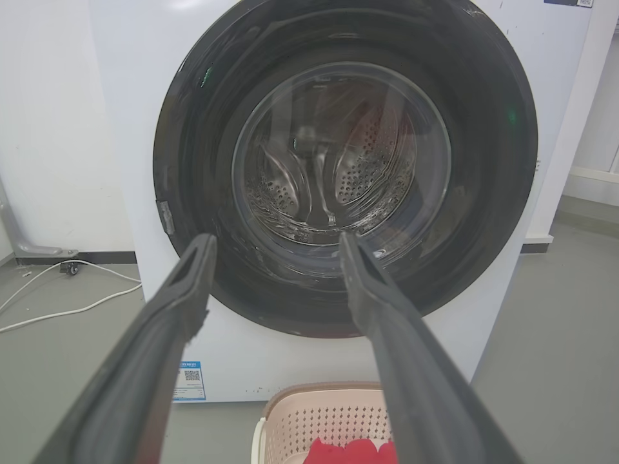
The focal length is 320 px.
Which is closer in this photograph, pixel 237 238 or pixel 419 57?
pixel 419 57

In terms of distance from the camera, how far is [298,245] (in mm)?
534

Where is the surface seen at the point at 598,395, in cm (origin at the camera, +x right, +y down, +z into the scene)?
(63.5, 36.0, 71.9)

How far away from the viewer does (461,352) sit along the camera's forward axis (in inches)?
24.48

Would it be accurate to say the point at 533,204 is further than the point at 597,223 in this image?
No

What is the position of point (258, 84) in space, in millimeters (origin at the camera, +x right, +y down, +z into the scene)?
(-62, -179, 373)

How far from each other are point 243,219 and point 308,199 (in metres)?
0.111

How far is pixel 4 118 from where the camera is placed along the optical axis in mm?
856

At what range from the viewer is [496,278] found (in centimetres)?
54.9

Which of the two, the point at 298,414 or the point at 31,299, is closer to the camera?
the point at 298,414

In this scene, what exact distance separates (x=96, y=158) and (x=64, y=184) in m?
0.155

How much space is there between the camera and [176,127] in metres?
0.366

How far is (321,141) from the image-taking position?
0.464 meters

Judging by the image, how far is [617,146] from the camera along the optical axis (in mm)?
1470

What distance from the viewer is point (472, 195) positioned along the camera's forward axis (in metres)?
0.444

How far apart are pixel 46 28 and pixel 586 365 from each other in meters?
1.644

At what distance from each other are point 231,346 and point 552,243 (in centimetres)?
140.8

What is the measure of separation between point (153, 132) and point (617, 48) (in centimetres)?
187.9

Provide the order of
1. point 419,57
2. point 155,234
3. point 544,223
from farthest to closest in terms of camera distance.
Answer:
point 544,223
point 155,234
point 419,57

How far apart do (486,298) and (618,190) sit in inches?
58.52

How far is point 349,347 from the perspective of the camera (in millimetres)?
586

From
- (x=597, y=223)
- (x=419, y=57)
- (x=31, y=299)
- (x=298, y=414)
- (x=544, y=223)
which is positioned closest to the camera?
(x=419, y=57)

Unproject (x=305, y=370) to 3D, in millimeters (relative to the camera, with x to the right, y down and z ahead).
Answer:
(-9, 261, 602)
